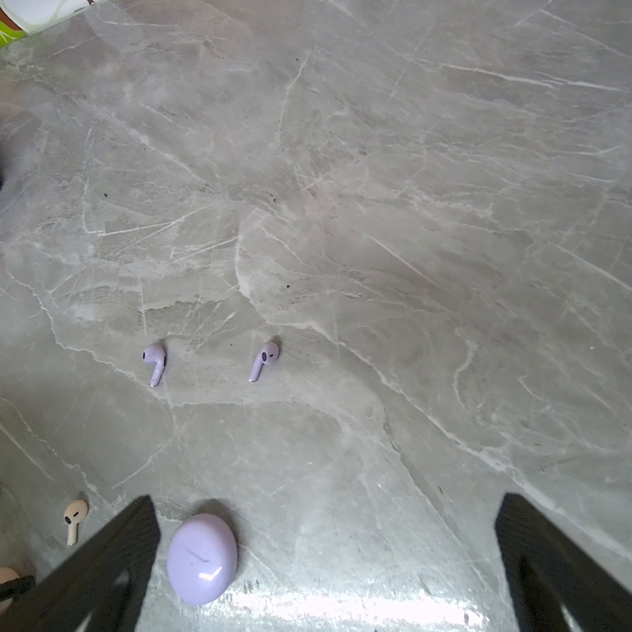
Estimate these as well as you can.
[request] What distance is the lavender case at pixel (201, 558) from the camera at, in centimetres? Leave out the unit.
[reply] 23.1
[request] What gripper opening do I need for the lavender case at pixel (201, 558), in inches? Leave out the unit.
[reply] 2.0
